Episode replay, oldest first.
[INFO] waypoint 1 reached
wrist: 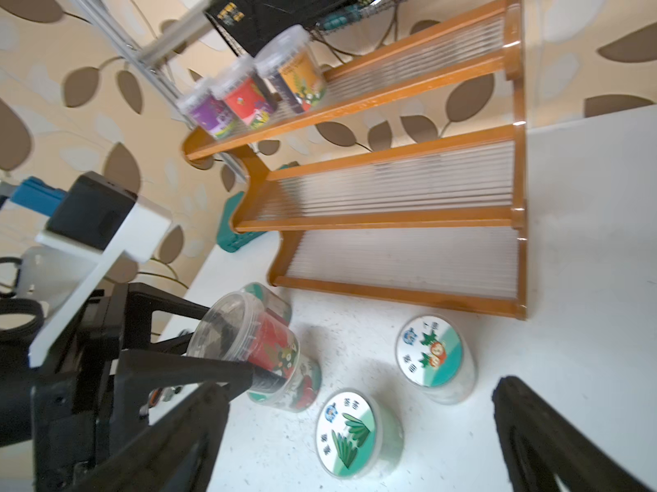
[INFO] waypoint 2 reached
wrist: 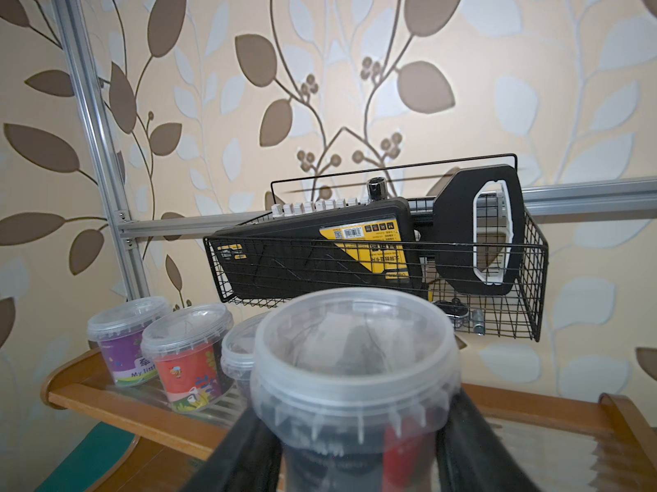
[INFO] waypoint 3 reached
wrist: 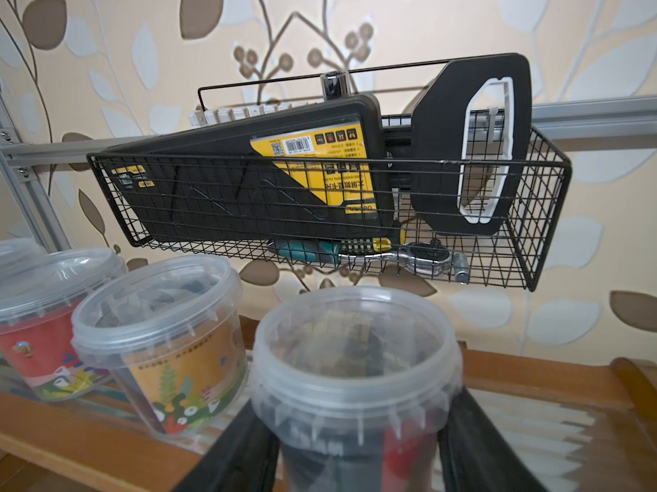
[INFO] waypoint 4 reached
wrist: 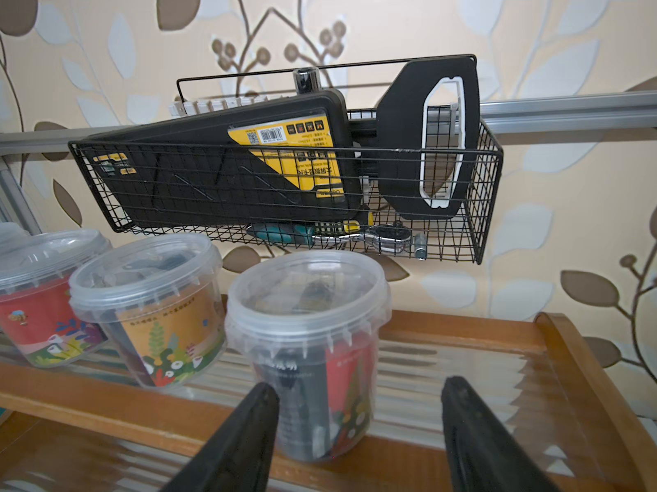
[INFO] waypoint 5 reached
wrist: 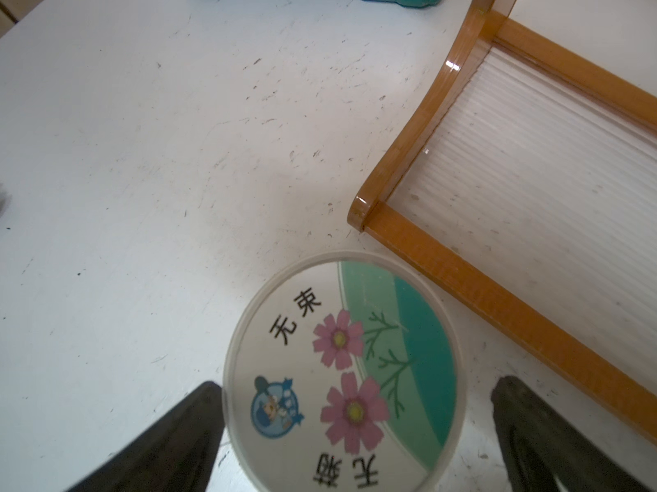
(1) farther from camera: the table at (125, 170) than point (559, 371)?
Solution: yes
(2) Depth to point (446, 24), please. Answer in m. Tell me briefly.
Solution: Around 0.219 m.
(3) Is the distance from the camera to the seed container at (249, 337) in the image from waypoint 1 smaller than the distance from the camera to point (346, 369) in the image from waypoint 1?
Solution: yes
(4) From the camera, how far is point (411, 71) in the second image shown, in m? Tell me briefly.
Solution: 0.352 m or so.
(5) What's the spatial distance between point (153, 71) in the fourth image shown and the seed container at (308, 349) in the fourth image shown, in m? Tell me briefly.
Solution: It comes to 0.477 m.
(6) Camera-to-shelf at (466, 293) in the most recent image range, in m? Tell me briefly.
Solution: Estimated at 0.157 m.
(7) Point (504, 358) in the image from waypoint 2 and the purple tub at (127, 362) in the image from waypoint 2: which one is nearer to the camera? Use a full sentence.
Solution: The purple tub at (127, 362) in the image from waypoint 2 is closer.
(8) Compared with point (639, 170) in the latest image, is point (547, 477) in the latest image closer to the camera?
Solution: yes
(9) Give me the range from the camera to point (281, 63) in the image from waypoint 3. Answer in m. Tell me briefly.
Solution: Somewhere near 0.345 m.
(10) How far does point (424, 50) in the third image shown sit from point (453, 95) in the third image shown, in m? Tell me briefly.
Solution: 0.138 m or so.
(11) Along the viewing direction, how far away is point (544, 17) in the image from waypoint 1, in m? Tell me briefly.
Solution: I'd estimate 0.374 m.
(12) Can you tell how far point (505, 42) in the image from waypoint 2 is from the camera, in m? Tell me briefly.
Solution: That's 0.300 m.
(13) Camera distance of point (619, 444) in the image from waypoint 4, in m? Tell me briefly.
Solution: The depth is 0.093 m.
